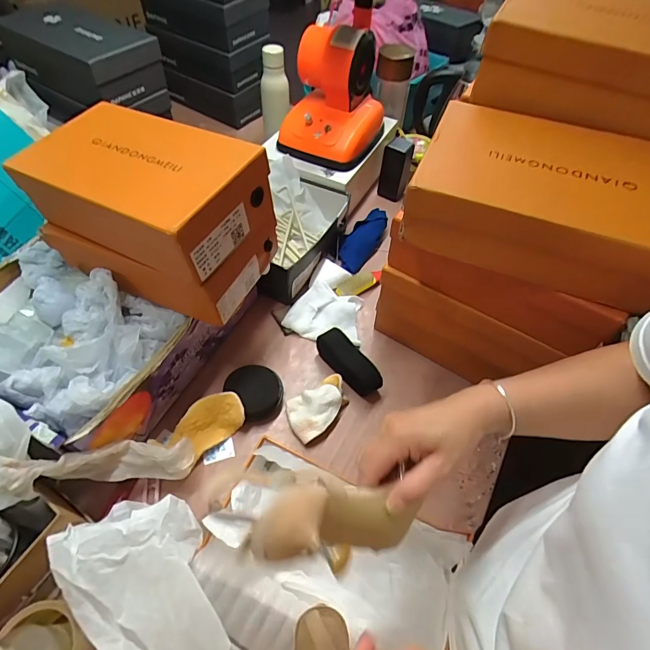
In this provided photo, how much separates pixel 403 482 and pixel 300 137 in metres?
0.733

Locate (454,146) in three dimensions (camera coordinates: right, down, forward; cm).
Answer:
(14.9, -20.4, 46.3)

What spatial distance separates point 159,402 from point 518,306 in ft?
1.694

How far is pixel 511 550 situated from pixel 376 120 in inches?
35.32

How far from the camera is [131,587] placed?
421 mm

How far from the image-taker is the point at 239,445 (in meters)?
0.621

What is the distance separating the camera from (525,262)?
17.34 inches

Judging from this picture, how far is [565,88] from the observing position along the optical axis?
0.447 m

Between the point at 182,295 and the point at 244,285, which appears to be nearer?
the point at 182,295

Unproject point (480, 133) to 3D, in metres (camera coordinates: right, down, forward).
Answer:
(0.177, -0.218, 0.459)

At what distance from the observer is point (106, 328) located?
554 millimetres

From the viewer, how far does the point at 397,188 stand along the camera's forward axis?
1054mm

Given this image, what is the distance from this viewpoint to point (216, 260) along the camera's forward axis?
0.495m

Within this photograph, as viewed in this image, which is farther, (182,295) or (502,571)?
(182,295)

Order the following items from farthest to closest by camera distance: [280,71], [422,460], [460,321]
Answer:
[280,71] > [460,321] > [422,460]

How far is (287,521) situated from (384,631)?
0.952 feet

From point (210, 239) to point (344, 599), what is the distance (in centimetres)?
44.8

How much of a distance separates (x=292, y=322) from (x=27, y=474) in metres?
0.431

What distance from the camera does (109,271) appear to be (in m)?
0.559

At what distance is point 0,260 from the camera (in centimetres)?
60.8

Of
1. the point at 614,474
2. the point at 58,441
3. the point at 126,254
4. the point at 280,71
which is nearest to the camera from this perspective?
the point at 614,474

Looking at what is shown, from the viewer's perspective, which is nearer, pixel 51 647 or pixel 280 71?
pixel 51 647

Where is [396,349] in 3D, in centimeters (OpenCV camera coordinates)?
(12.9, 4.4, 73.0)
